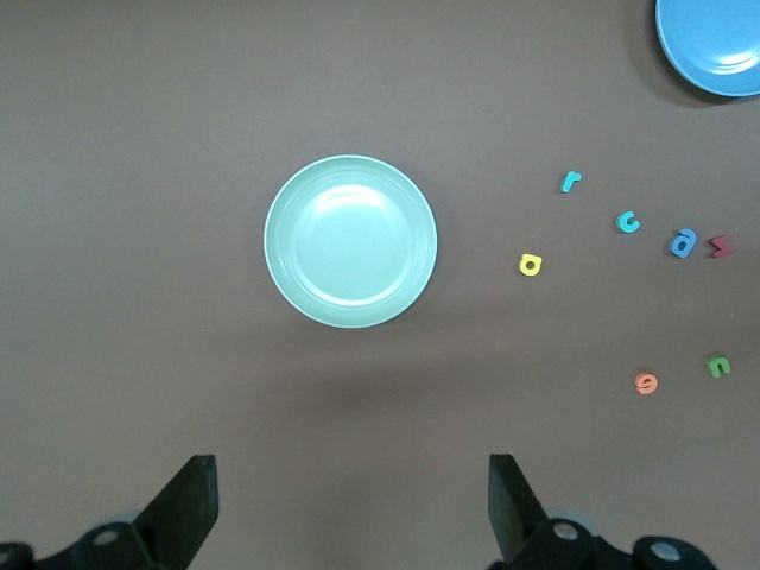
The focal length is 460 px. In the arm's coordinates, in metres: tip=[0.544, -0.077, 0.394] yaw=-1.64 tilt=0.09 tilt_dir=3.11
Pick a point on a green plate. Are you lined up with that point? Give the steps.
Green plate: pixel (349, 232)
Spot straight below the gripper: (374, 282)
Gap right in the picture ≈ -0.027 m
Gap up in the picture ≈ 0.061 m
Picture right, in the arm's axes = (cos(yaw), sin(yaw)) = (cos(-1.64), sin(-1.64)) = (-0.069, -0.998)
Picture up, in the arm's axes = (-sin(yaw), cos(yaw)) = (0.998, -0.069)
Move = gap right × picture right + gap up × picture up = -0.027 × (-0.069, -0.998) + 0.061 × (0.998, -0.069) = (0.063, 0.023) m
Target = tip + move = (0.544, -0.077) + (0.063, 0.023) = (0.607, -0.054) m
Distance to move = √(0.063² + 0.023²) = 0.067 m
Lined up (within 0.02 m)? 0.067 ≥ 0.02, so no
